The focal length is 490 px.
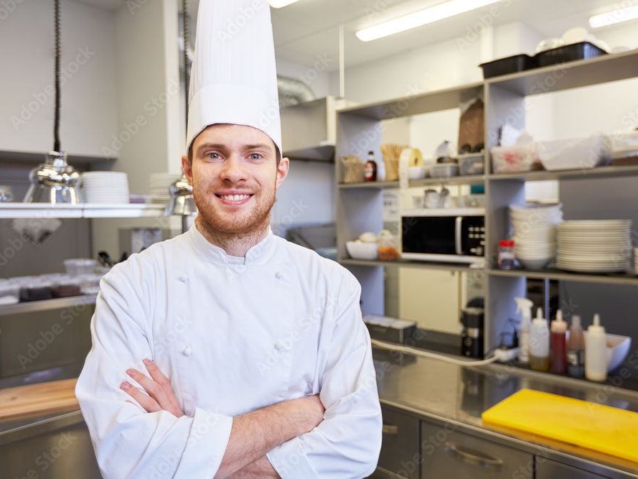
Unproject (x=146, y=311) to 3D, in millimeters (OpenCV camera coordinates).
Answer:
(-423, 176, 1202)

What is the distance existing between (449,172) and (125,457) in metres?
1.79

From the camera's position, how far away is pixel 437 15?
3.57 metres

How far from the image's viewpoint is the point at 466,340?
2.29m

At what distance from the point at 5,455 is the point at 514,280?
84.2 inches

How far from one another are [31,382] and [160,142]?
1.92m

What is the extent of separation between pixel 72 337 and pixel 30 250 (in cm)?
93

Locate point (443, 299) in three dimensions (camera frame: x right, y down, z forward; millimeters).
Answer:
(1196, 577, 4621)

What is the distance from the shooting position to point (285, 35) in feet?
14.6

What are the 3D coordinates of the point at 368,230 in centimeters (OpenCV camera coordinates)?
(30, -5, 295)

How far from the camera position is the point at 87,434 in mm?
1818

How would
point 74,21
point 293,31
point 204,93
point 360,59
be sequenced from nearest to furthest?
point 204,93 < point 74,21 < point 293,31 < point 360,59

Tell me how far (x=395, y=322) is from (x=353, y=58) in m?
3.41

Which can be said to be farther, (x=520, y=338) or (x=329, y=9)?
(x=329, y=9)

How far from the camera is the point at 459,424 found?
5.48 ft

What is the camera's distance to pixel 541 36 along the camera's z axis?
4.46 metres

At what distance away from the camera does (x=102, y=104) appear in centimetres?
384

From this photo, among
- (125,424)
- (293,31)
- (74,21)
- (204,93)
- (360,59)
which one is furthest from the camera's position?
(360,59)

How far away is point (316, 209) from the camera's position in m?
3.93

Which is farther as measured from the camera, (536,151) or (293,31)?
(293,31)

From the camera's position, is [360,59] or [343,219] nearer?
[343,219]

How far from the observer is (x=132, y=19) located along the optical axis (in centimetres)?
371

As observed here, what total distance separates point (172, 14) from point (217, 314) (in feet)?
9.50
